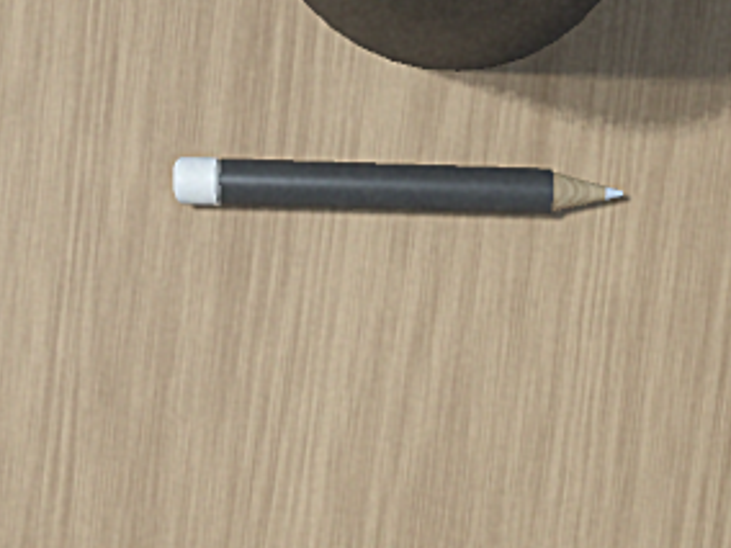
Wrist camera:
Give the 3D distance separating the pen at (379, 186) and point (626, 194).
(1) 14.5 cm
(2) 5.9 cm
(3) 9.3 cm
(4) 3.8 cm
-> (2) 5.9 cm
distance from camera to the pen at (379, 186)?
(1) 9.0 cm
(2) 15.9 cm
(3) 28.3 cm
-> (3) 28.3 cm
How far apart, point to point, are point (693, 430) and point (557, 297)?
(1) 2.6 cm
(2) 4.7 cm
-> (2) 4.7 cm
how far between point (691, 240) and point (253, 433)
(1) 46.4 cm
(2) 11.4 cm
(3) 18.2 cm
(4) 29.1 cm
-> (2) 11.4 cm
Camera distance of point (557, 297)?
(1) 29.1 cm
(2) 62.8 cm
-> (1) 29.1 cm
